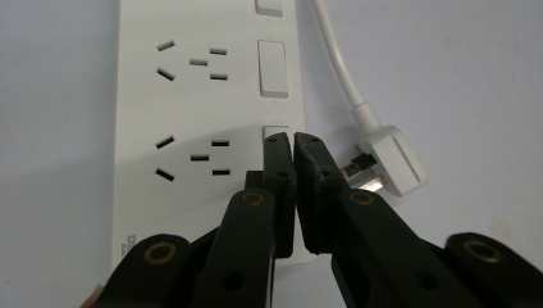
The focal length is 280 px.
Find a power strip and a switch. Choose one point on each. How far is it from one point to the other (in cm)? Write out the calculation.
Power strip: at (210, 80), depth ≈ 12.6 cm
Switch: at (274, 80), depth ≈ 13.4 cm
Difference in the image plane ≈ 2.9 cm
Depth difference = 13.4 - 12.6 = 0.8 cm
Straight-line distance = √(difference in the image plane² + depth difference²) = √(2.9² + 0.8²) = 3.0 cm
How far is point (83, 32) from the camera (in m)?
0.136
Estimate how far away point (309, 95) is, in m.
0.167
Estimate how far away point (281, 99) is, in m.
0.135
